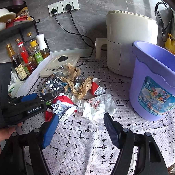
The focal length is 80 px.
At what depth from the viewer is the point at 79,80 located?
0.905 ft

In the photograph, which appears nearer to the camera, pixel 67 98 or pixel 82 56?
pixel 67 98

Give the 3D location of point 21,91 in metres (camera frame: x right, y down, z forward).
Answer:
(-0.290, 0.014, 0.280)

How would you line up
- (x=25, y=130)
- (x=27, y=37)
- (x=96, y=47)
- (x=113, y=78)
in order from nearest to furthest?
1. (x=25, y=130)
2. (x=113, y=78)
3. (x=96, y=47)
4. (x=27, y=37)

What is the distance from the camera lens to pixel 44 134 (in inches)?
2.53

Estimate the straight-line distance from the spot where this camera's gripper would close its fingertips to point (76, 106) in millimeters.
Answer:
92

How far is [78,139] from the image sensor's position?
6.77 inches

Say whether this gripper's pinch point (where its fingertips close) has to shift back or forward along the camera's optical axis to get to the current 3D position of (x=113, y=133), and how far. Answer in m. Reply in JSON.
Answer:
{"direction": "back", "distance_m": 0.057}

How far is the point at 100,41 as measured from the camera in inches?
13.02

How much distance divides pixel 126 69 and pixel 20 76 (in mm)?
545

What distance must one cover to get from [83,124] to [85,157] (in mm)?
89

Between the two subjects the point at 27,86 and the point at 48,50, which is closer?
the point at 27,86

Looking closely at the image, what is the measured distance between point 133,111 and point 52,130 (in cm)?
22.1

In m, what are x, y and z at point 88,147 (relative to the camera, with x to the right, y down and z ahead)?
(0.005, 0.137, 0.155)

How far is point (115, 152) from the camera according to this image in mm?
140

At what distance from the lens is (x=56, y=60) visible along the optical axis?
0.445 meters

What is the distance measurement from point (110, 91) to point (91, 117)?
118 mm

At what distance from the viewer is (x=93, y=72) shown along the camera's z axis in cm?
36.1

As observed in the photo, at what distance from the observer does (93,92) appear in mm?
255

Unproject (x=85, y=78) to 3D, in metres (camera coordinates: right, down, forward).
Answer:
(-0.005, -0.031, 0.282)

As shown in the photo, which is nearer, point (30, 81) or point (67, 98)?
point (67, 98)

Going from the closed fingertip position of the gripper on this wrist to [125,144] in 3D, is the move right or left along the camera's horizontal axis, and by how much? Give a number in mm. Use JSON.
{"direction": "right", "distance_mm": 40}

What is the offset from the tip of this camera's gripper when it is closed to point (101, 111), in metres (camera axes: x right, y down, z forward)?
(0.046, 0.017, 0.081)

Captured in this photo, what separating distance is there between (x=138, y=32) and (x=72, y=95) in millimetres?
288

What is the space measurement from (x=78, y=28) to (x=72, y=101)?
41.4 centimetres

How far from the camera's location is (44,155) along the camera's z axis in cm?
13.6

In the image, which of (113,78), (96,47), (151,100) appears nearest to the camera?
(151,100)
